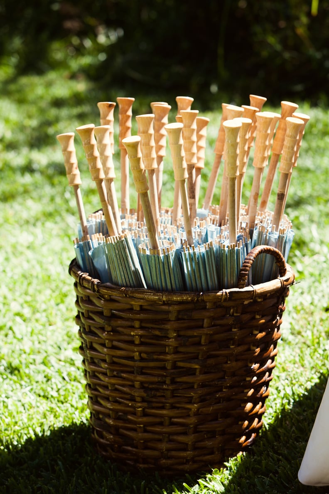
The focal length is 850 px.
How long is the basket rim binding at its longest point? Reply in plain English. Judging from the image, the basket rim binding is about 0.40m long.
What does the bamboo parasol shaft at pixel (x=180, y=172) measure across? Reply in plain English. The bamboo parasol shaft at pixel (x=180, y=172) is approximately 0.02m in width.
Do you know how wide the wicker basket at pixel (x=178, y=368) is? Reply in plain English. Side to side, the width of the wicker basket at pixel (x=178, y=368) is about 0.48m.
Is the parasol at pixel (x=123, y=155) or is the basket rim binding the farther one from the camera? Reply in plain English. Of the parasol at pixel (x=123, y=155) and the basket rim binding, the one sitting further away is the parasol.
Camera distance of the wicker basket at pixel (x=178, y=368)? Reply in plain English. The range from the camera to the wicker basket at pixel (x=178, y=368) is 1.62m.
